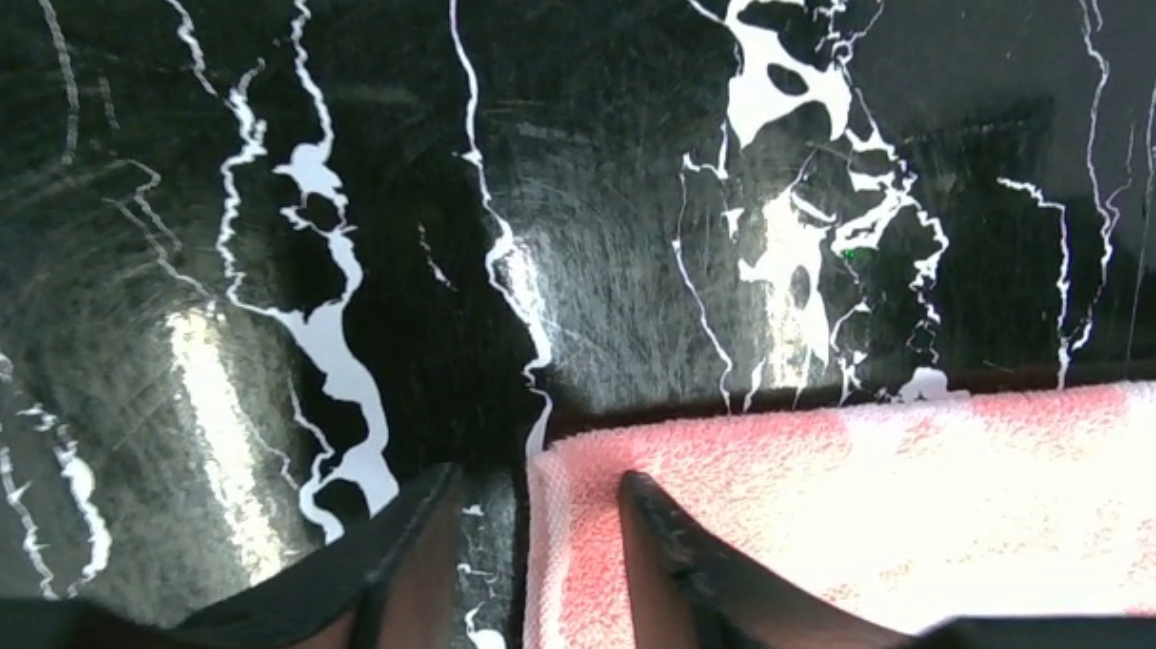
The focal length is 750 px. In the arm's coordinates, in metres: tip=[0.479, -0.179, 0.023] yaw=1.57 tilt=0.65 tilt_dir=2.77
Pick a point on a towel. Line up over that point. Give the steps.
Towel: at (920, 514)
Spot straight below the gripper: (530, 471)
Gap right in the picture: about 0.097 m
Gap up in the picture: about -0.018 m
Picture right, in the arm's axes = (cos(yaw), sin(yaw)) = (cos(1.57), sin(1.57)) = (0.001, 1.000)
Picture up, in the arm's axes = (-sin(yaw), cos(yaw)) = (-1.000, 0.001)
Move = gap right * picture right + gap up * picture up = 0.097 * (0.001, 1.000) + (-0.018) * (-1.000, 0.001) = (0.018, 0.097) m
New position = tip + move = (0.479, -0.179) + (0.018, 0.097) = (0.497, -0.082) m
Length of the move = sqrt(0.018^2 + 0.097^2) = 0.099 m
Already lined up (within 0.02 m)? 0.099 >= 0.02, so no
